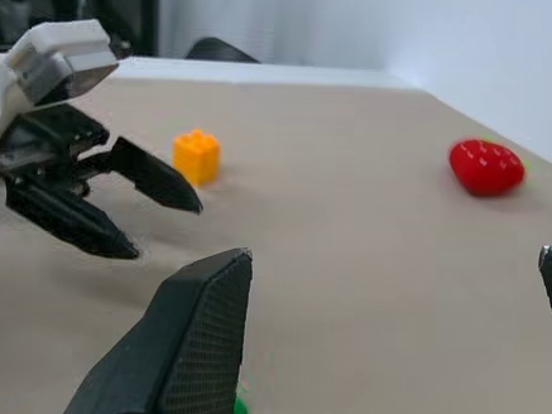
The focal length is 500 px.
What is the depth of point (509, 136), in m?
0.818
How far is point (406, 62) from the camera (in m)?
0.974
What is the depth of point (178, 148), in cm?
44.5
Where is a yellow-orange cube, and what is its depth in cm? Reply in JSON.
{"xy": [195, 154], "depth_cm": 44.1}
